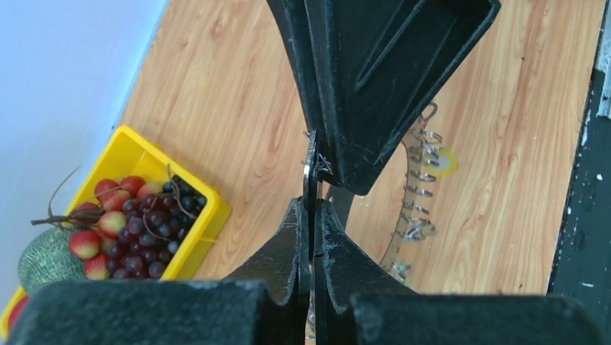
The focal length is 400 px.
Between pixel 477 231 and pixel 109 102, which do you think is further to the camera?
pixel 109 102

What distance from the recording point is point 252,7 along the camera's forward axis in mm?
656

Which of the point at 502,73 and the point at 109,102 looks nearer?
the point at 502,73

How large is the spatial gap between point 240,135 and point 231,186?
7.7cm

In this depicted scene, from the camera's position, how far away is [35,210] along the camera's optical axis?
26.22 inches

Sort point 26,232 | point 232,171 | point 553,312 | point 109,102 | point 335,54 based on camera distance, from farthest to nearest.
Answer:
point 109,102
point 26,232
point 232,171
point 335,54
point 553,312

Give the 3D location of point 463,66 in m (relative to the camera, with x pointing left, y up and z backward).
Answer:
(-0.192, 0.130, -0.473)

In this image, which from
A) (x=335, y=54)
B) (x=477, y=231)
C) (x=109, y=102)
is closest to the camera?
(x=335, y=54)

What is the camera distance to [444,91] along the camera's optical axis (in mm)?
475

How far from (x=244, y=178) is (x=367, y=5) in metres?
0.47

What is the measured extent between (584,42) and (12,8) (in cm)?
75.8

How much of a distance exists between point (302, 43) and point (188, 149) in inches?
20.45

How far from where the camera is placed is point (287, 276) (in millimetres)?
80

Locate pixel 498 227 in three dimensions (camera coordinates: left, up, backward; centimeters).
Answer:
(-20.4, -5.8, -41.2)

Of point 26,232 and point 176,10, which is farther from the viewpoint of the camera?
point 176,10

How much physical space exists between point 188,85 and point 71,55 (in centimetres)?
19.7

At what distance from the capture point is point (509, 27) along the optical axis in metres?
0.46

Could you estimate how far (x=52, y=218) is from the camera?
52.6 cm

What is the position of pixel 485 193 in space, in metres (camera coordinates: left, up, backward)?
(-0.196, -0.023, -0.426)

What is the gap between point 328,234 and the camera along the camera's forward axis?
0.356 ft

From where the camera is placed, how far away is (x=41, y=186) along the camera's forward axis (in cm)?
66.5

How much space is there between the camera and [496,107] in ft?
1.46

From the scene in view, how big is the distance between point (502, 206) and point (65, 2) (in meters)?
0.70
